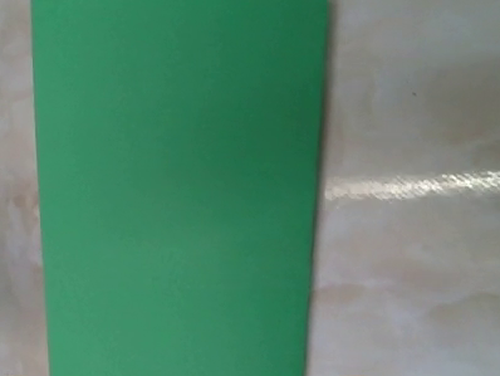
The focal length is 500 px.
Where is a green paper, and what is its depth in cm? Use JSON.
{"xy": [179, 101], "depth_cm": 15.2}
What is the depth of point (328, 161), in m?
0.153
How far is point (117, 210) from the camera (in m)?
0.165
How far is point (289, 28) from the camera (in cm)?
14.3
